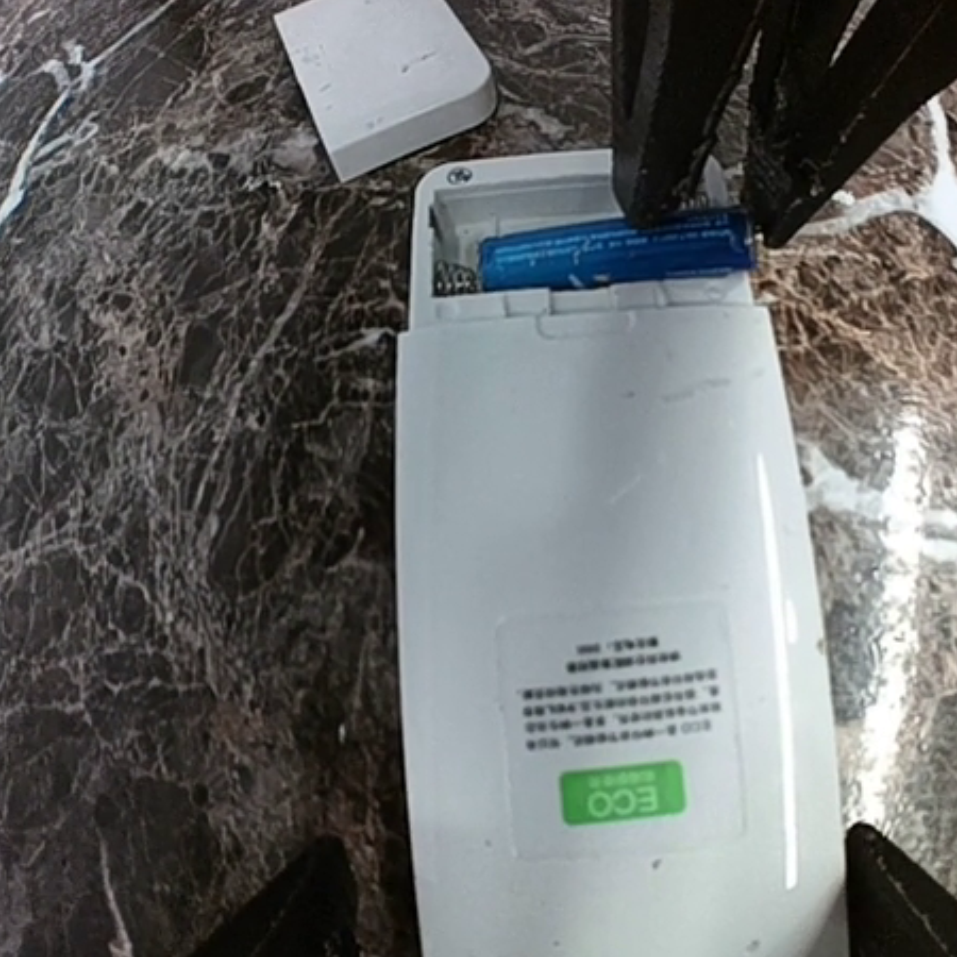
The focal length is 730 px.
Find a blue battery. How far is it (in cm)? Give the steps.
Position in the image: (585, 256)
Edges: (482, 265), (750, 239)
Size in the image = √((750 − 482)² + (265 − 239)²) = 269 px
Real size ≈ 4.0 cm
Distance from the camera = focal length × real size / size in the image = 730 × 4.0 / 269 = 10.9 cm
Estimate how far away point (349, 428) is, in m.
0.115
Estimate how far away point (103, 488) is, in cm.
11.3
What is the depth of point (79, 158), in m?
0.136
